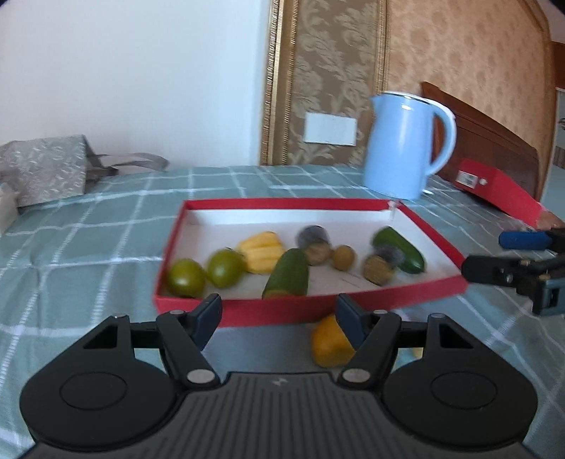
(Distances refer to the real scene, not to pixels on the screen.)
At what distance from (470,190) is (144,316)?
2.675ft

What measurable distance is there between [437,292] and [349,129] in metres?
0.660

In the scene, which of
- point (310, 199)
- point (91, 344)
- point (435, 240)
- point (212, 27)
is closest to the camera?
point (91, 344)

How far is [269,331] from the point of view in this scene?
195mm

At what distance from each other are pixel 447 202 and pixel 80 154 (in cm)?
81.1

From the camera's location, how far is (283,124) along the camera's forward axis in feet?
2.261

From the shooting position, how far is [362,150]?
0.818m

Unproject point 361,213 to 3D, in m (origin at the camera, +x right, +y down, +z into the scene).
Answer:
(0.119, -0.024, 0.384)

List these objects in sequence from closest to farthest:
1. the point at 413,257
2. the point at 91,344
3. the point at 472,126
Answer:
1. the point at 91,344
2. the point at 413,257
3. the point at 472,126

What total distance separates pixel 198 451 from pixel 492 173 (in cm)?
79.7

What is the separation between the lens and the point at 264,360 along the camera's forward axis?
17.0cm

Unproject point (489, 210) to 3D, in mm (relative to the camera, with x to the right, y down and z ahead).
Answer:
(568, -54, 562)

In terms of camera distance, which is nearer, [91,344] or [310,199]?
[91,344]

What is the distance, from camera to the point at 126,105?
0.596 metres

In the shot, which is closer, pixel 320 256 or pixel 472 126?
pixel 320 256

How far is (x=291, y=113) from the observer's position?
69.0cm

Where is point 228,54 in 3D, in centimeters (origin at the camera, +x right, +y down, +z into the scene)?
(-15.4, -50.7, 63.1)

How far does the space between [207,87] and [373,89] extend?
1.692 ft

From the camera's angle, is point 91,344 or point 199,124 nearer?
point 91,344

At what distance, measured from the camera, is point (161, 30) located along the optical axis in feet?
1.736

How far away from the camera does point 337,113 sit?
0.735 meters

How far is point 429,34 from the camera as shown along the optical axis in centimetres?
74.2

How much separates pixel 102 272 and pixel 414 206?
54.9 cm
